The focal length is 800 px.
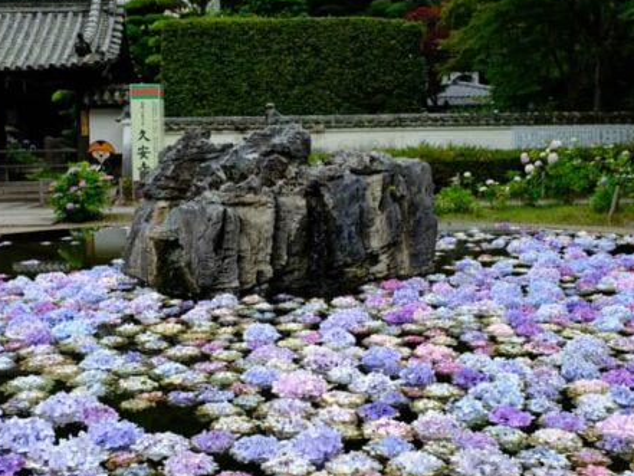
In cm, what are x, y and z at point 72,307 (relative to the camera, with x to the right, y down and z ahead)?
(-286, 81, 924)

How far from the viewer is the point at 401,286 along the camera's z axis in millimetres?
10296

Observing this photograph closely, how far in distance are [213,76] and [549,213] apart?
1313cm

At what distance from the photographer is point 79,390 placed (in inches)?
250

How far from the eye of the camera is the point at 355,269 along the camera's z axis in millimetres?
10538

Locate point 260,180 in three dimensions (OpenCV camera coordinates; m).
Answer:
(-0.75, -0.77, 10.68)

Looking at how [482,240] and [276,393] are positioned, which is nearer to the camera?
[276,393]

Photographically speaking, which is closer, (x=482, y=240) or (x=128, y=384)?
(x=128, y=384)

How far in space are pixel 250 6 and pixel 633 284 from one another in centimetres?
2994

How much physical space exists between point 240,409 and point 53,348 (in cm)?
263

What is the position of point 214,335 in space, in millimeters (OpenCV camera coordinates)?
(-1047, 1002, 8148)

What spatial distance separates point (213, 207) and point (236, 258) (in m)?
0.69

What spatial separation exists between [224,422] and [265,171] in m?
5.54

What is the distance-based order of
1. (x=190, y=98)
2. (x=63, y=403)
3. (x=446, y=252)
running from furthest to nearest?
(x=190, y=98) > (x=446, y=252) > (x=63, y=403)

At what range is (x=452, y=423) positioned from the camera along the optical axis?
18.6 feet

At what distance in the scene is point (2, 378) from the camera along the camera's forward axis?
22.4 feet

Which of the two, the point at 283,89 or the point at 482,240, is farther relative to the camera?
the point at 283,89

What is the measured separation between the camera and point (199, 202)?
1017cm

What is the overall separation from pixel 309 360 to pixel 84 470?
2636 millimetres

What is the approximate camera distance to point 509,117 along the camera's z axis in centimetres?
2467

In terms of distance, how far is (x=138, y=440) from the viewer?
5410mm

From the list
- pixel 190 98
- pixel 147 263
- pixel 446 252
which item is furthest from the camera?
pixel 190 98

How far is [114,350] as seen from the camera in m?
7.67
